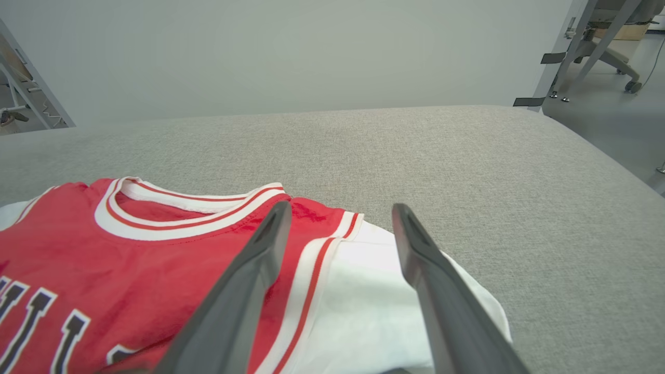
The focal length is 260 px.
The camera is separated from pixel (297, 23) by 48.9 cm.
Judging by eye, pixel (564, 246) is 18.1 cm from the camera.
The image puts pixel (388, 134) at a depth of 31.4 cm.
Pixel (355, 343) sits 13.0 cm from the camera.
The camera sees pixel (86, 322) at a depth of 12.1 cm.
Relative to the camera, pixel (263, 168) sits at a depth of 26.4 cm.
From pixel (355, 343) to pixel (564, 246) it is 17.1 cm.
Judging by eye, pixel (470, 141) is 29.6 cm from the camera.
